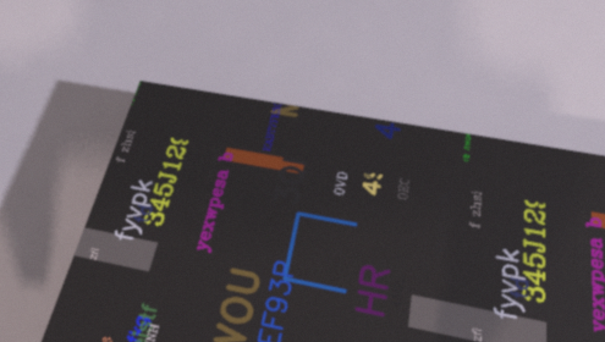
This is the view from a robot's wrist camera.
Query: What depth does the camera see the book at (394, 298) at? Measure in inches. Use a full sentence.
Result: Seen from the camera, the book at (394, 298) lies at a depth of 6.1 in.
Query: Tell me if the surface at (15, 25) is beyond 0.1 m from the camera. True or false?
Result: true
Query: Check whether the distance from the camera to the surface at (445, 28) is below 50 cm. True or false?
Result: true
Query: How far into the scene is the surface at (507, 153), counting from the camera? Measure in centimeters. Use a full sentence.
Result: From the lens, the surface at (507, 153) is about 17.7 cm away.
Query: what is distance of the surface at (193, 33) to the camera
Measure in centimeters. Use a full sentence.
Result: In this image, the depth of the surface at (193, 33) is roughly 21.5 cm.
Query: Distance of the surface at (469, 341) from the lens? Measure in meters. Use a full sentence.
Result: The surface at (469, 341) lies at roughly 0.152 m from the camera.
